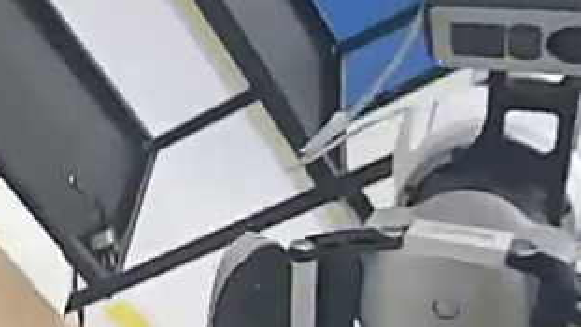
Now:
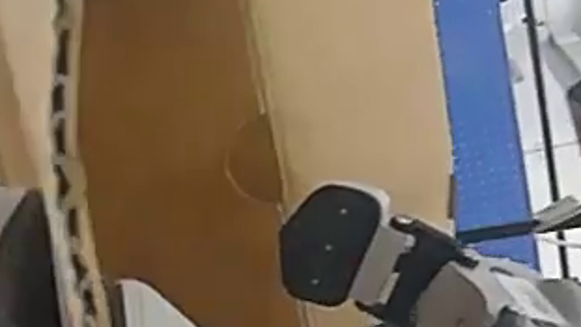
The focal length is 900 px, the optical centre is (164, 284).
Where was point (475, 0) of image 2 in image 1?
out of view
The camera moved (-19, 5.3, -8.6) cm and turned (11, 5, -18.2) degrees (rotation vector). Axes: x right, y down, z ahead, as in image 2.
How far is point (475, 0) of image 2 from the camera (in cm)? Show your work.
Same point in image 1: out of view, so can't triangulate
Estimated depth ≈ 292.9 cm
